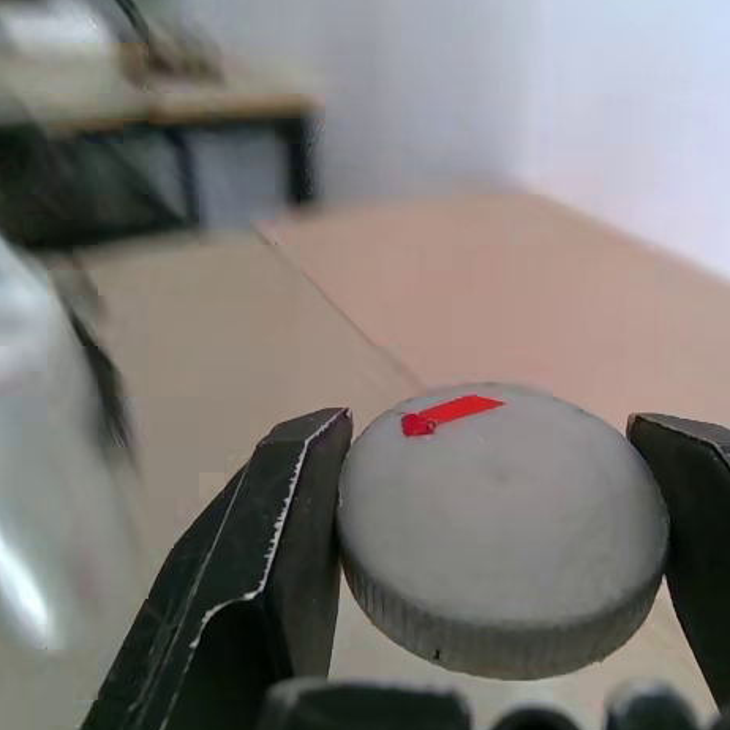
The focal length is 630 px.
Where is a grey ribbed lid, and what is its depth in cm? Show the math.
Position in the image: (506, 533)
Endpoints: (340, 531), (667, 531)
Span in pixels = 667 - 340 = 327 px
Physical span ≈ 4.3 cm
Depth = focal length · physical span / span in pixels = 630 · 4.3 / 327 = 8.3 cm
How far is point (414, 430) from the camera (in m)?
0.097
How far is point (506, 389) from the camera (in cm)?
10.7
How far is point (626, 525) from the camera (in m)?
0.081
